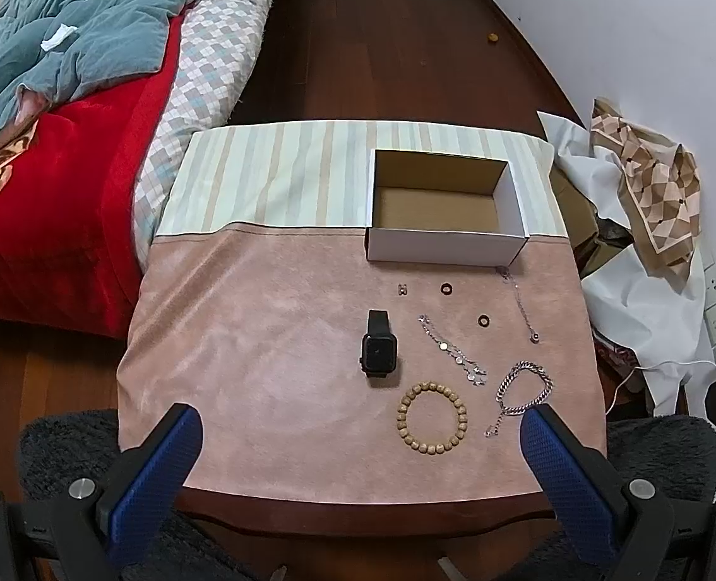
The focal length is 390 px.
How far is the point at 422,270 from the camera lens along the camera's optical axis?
0.464m

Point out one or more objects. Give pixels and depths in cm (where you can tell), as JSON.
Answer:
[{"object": "thick silver chain bracelet", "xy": [524, 390]}, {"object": "wooden bead bracelet", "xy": [432, 419]}, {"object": "table", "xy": [357, 515], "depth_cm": 34.3}, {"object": "thin charm chain", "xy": [453, 349]}, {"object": "thin pendant chain", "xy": [519, 301]}, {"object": "open white cardboard box", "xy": [445, 245], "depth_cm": 42.6}]

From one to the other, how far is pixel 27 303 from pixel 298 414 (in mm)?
658

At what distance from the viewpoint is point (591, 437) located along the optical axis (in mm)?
370

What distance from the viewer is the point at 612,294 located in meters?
0.789

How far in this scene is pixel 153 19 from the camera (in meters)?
0.599

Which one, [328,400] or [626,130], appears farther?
[626,130]

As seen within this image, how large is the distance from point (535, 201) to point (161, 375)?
0.548 m

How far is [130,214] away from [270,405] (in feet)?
1.081

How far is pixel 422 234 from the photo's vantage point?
40.7 cm

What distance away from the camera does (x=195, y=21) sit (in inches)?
27.55

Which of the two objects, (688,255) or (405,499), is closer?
(405,499)

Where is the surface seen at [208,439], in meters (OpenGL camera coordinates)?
(-0.160, -0.159, -0.372)

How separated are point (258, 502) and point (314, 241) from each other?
312 mm

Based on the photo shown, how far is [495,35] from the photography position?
1501 mm

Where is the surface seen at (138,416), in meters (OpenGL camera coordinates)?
(-0.250, -0.143, -0.374)

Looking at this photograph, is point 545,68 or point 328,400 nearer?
point 328,400

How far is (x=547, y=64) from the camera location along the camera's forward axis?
1296 mm
